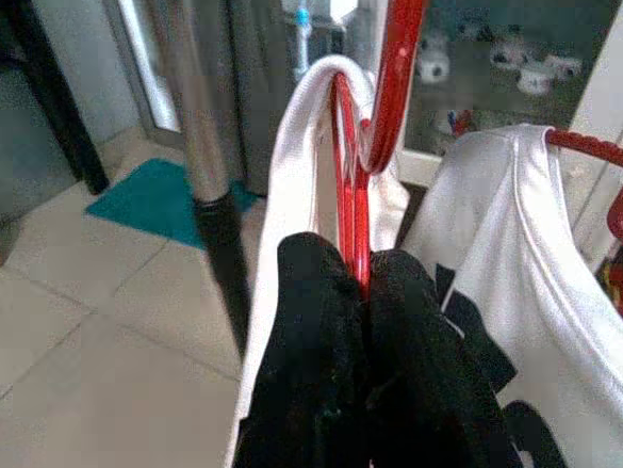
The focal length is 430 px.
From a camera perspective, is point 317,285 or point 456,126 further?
point 456,126

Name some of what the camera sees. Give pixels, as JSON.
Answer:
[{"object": "red hanger", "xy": [390, 68]}]

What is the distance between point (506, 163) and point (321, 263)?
21.5 centimetres

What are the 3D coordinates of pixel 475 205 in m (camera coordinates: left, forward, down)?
(-0.108, 0.283, -0.019)

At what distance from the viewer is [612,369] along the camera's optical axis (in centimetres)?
17.9

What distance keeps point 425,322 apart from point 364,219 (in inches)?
1.25

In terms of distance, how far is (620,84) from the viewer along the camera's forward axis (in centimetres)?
51.6

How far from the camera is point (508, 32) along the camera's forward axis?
1.916 ft

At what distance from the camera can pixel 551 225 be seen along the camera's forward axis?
22.0cm

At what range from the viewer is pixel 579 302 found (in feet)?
0.65

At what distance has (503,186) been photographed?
0.25 m

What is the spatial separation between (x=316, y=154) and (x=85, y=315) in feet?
3.59

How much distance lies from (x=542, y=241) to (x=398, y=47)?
0.629 ft

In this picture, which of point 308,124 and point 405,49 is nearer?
point 405,49

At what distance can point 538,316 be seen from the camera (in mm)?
222

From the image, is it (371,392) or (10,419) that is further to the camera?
(10,419)

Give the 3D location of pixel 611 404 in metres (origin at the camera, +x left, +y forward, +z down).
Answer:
(-0.126, 0.179, 0.071)

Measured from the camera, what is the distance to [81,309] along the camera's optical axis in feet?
3.54
